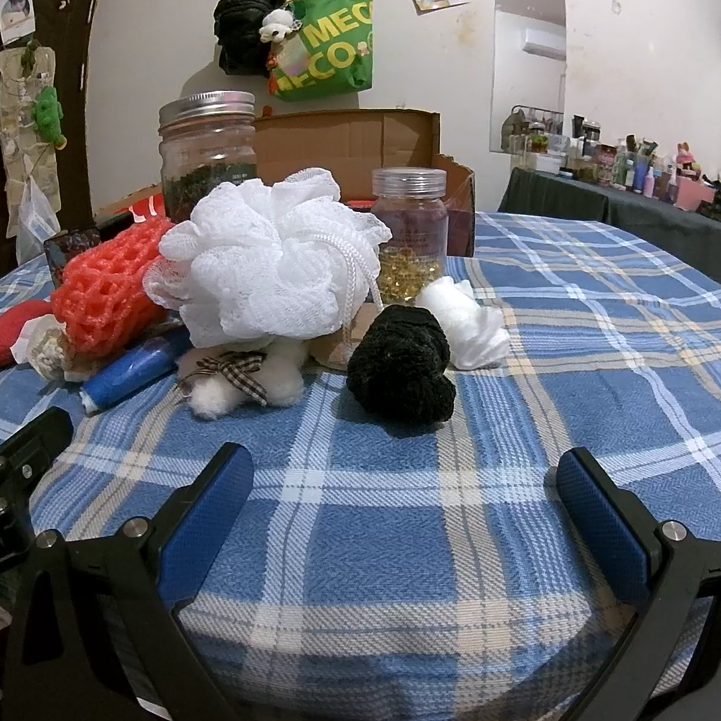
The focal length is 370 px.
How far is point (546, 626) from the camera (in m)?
0.06
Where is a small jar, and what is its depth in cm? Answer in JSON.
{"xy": [208, 132], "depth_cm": 14.4}
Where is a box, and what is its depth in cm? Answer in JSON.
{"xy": [351, 142], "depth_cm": 46.4}
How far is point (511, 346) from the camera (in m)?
0.18
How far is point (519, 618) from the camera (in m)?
0.06
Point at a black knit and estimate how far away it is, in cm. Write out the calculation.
Location: (400, 359)
Edges: (350, 358), (445, 369)
Apparent size = sqrt((445 - 350)^2 + (369 - 358)^2) = 96 px
Actual size ≈ 3.1 cm
Depth = focal length * actual size / apparent size = 370 * 3.1 / 96 = 11.9 cm
